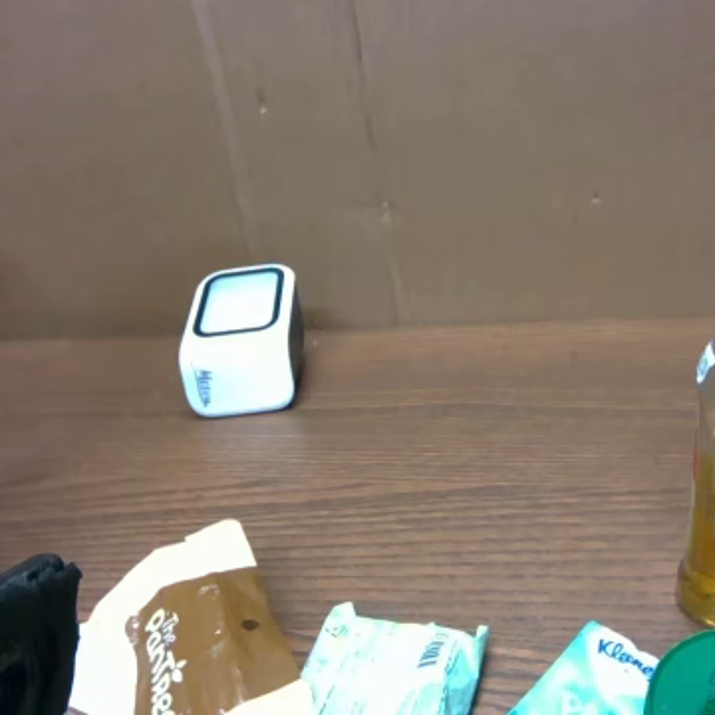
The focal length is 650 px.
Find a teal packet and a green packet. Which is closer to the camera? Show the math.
Teal packet: pixel (592, 684), depth ≈ 24.5 cm
Green packet: pixel (386, 666), depth ≈ 27.1 cm
Depths: 24.5 < 27.1
Closer: teal packet
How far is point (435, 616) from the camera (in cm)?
32.0
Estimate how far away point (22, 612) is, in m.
0.082
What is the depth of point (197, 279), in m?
0.680
